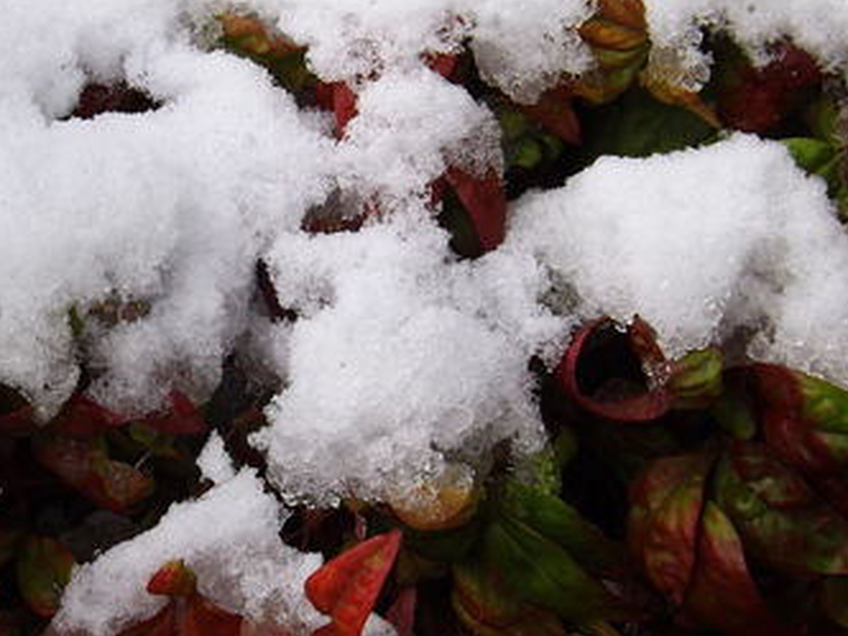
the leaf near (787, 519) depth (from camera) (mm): 436
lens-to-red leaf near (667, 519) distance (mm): 441
